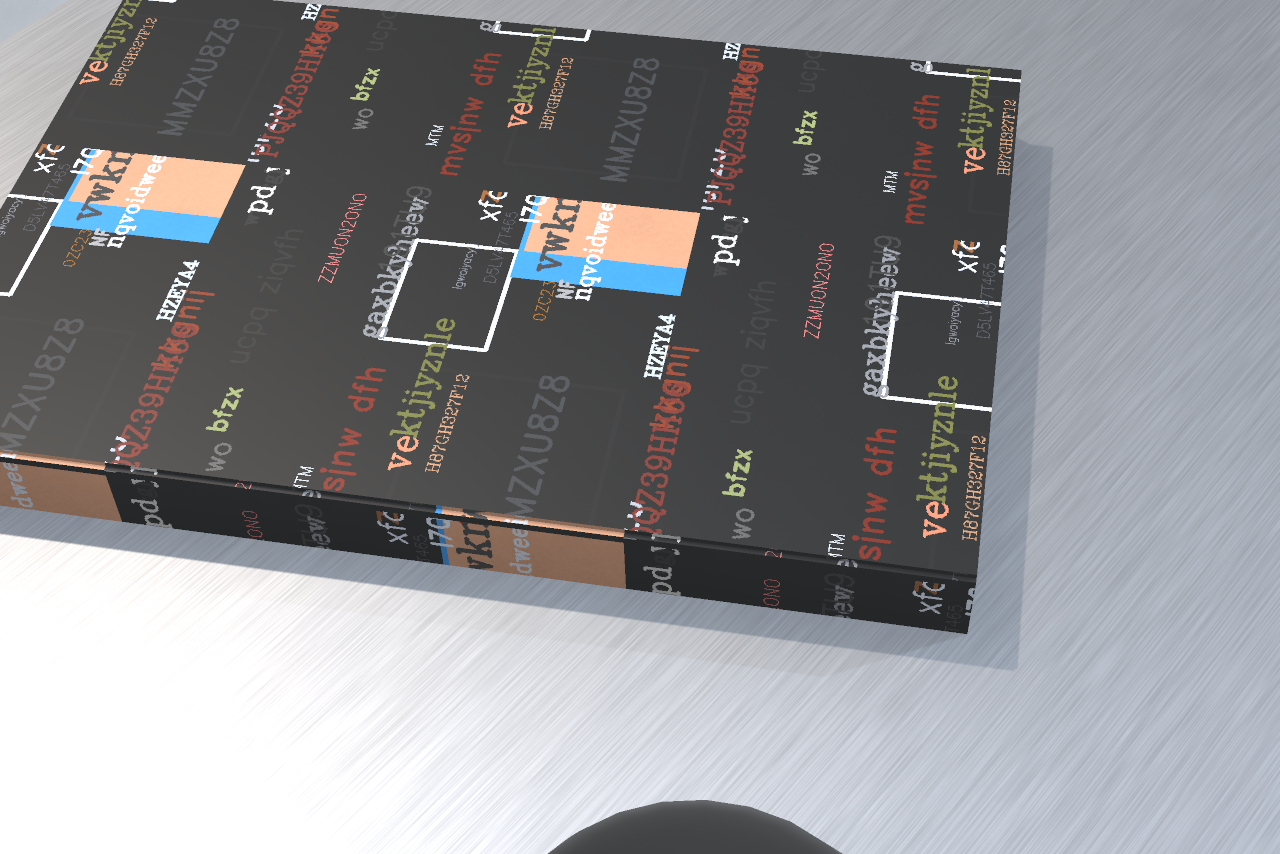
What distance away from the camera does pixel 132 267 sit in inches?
15.94

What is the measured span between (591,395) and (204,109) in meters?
0.12

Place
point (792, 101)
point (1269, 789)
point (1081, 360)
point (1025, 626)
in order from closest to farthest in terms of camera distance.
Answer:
point (1269, 789)
point (1025, 626)
point (1081, 360)
point (792, 101)

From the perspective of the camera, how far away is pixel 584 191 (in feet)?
1.37

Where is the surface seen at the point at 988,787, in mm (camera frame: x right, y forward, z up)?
(60, 338, -62)

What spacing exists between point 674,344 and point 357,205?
7.9cm

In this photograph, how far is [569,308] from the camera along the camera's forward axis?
394mm

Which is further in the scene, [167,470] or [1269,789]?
[167,470]

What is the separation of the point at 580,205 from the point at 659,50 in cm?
5.5

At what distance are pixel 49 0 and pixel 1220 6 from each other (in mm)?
630

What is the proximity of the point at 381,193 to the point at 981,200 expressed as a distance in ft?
0.42

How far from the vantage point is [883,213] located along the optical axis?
0.41 metres

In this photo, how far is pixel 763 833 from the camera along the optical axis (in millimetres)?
266

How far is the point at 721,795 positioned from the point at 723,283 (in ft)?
0.36

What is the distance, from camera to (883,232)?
1.332ft

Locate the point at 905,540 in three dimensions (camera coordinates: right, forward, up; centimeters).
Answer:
(4.8, 35.3, -2.0)

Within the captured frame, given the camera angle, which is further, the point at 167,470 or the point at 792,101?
the point at 792,101

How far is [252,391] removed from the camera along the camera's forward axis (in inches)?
14.99

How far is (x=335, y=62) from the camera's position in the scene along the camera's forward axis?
1.470 ft

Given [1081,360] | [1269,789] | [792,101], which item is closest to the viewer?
[1269,789]

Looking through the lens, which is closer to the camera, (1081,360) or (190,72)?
(1081,360)

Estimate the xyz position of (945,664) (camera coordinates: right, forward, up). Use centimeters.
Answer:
(5.5, 35.5, -4.3)

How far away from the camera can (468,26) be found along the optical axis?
0.46 metres
